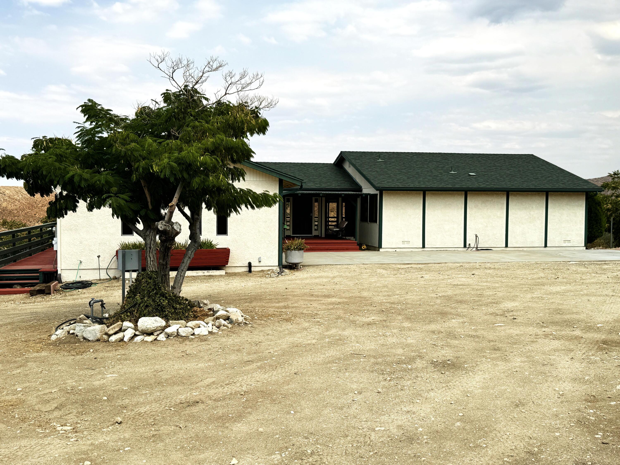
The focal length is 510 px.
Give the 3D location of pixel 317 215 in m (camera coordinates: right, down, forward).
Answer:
(0.39, -0.84, 25.09)

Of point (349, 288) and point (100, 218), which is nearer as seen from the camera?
point (349, 288)

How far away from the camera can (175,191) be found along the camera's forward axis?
354 inches

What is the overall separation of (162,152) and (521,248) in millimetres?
19285

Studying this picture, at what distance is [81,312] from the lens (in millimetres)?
10188

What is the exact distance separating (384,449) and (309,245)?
59.5 ft

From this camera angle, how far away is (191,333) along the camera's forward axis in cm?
796

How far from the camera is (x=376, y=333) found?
808 centimetres

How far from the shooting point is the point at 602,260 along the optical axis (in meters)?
18.7

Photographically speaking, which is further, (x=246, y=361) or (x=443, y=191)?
(x=443, y=191)

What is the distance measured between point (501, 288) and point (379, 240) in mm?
9773

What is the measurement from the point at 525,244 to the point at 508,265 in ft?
22.2

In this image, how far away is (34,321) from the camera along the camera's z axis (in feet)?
31.1

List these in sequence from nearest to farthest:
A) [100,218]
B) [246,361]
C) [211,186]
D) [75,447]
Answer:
[75,447] → [246,361] → [211,186] → [100,218]

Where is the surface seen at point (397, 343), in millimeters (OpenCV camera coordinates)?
(1274, 1619, 7523)

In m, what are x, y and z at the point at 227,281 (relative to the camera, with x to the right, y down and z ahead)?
(-2.33, 1.40, 14.58)

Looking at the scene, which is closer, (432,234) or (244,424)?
(244,424)

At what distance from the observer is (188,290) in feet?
42.5

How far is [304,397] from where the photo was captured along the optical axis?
5457mm

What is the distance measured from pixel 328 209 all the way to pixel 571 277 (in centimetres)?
1278

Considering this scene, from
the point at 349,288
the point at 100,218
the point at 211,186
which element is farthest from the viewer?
the point at 100,218

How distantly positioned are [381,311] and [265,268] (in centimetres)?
763

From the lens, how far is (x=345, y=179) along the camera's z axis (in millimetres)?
24969
